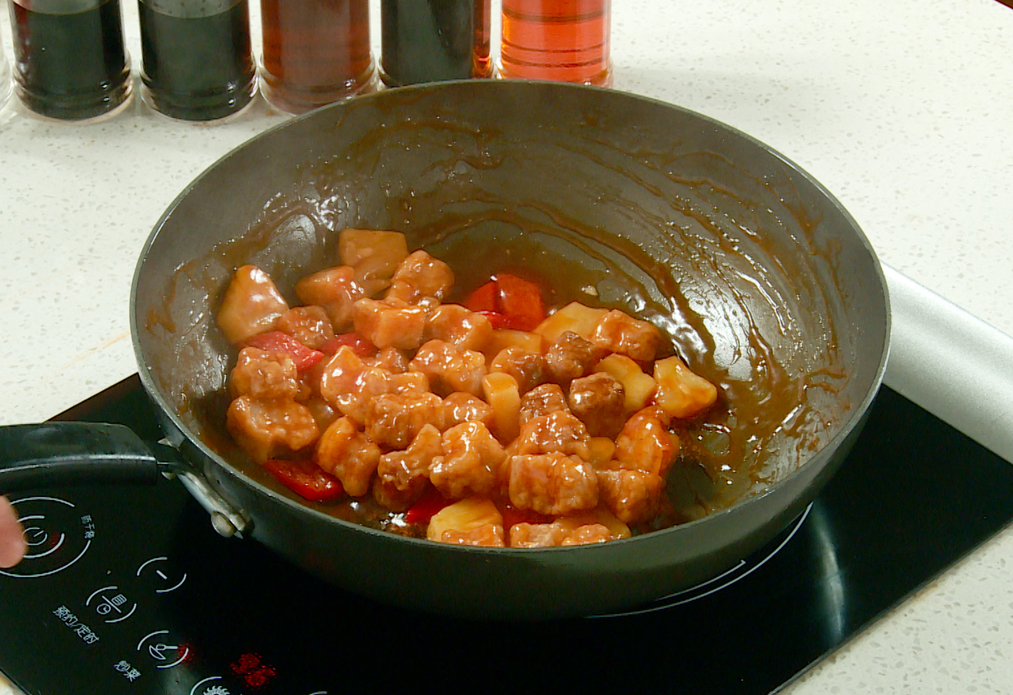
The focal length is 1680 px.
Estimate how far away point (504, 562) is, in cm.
57.1
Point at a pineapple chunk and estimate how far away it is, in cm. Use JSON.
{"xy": [464, 520], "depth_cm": 68.0}
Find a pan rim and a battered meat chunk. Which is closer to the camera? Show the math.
Pan rim: at (586, 548), depth ~ 57.0 cm
Battered meat chunk: at (557, 534), depth ~ 65.8 cm
Comparison: 57.0 < 65.8
Closer: pan rim
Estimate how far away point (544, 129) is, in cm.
82.3
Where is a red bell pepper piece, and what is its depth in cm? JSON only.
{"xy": [305, 479], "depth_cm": 71.5}
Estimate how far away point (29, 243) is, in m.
0.821
